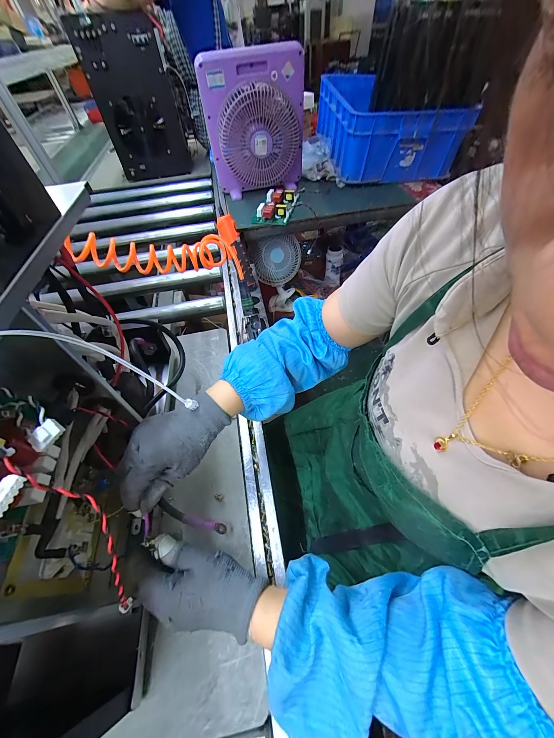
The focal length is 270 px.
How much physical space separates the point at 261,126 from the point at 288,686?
1.168 metres

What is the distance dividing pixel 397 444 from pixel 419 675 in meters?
0.170

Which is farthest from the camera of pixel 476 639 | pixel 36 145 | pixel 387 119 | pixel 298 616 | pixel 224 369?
pixel 36 145

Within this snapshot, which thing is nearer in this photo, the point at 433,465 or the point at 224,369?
the point at 433,465

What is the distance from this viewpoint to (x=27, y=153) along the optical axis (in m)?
1.014

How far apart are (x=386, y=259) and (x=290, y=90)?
93.9cm

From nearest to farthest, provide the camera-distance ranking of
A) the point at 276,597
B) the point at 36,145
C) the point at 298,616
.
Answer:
the point at 298,616 → the point at 276,597 → the point at 36,145

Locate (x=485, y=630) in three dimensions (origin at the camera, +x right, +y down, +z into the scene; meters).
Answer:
(0.155, 0.194, 0.199)

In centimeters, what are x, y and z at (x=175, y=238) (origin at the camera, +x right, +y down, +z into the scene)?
(-36.3, -47.1, 96.1)

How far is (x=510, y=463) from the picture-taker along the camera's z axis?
175 millimetres

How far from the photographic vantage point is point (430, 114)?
82.6 cm

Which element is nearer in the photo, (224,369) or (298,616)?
(298,616)

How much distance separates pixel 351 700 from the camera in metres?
0.206

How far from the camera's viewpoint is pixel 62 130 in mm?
1610

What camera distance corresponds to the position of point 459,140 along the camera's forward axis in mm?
902

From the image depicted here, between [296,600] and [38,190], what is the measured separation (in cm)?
46.3

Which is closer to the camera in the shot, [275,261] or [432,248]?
[432,248]

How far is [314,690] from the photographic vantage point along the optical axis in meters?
0.220

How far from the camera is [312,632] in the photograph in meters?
0.228

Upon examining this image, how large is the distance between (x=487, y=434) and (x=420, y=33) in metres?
1.094

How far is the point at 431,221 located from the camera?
217 mm

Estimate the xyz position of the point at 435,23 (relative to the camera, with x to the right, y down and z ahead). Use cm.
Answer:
(40.7, -88.9, 68.9)

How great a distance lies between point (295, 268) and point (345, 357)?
2.582 ft
